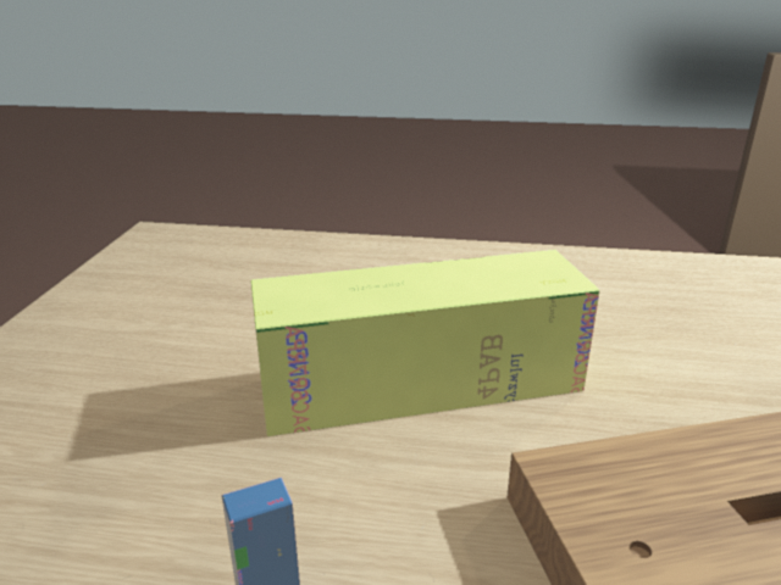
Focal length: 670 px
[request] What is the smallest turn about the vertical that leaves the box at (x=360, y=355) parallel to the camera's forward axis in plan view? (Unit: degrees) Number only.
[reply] 77
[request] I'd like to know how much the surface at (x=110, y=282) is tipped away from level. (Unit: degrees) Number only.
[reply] 0
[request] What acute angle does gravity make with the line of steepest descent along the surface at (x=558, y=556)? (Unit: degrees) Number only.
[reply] 0
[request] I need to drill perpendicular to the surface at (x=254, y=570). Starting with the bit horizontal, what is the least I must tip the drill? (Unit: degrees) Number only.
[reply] 0
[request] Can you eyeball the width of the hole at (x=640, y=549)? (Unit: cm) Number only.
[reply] 1
